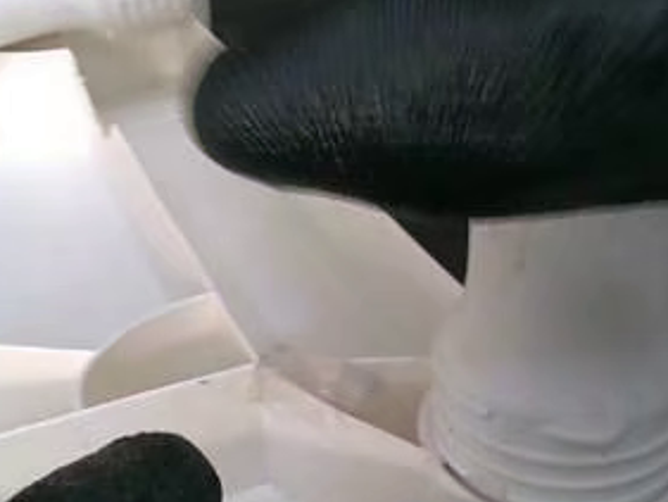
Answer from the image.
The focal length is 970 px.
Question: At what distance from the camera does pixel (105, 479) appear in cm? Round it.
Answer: Around 8 cm.

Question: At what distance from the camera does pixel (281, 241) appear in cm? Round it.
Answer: Around 29 cm.

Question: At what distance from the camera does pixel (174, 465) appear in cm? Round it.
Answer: Around 9 cm.

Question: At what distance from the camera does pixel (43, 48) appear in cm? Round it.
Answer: Around 37 cm.

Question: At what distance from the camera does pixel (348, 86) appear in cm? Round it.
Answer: Around 8 cm.

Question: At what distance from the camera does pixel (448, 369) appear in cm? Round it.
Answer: Around 16 cm.

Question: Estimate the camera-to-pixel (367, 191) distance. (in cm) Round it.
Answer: About 9 cm.

